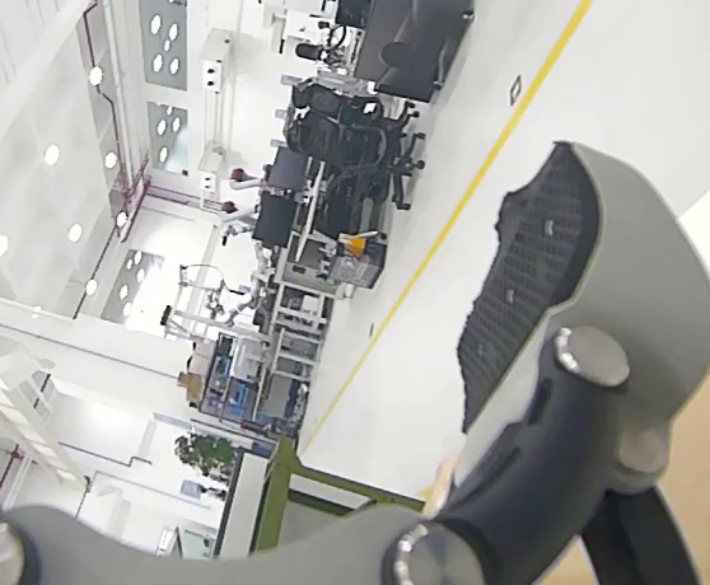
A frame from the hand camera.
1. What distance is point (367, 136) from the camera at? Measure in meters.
5.02 m.
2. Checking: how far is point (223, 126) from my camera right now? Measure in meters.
6.01 m.
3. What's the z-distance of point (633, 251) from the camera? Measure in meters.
0.09 m.
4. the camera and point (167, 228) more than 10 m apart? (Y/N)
N.
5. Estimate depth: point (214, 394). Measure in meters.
6.42 m.
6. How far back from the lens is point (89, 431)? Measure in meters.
6.70 m.
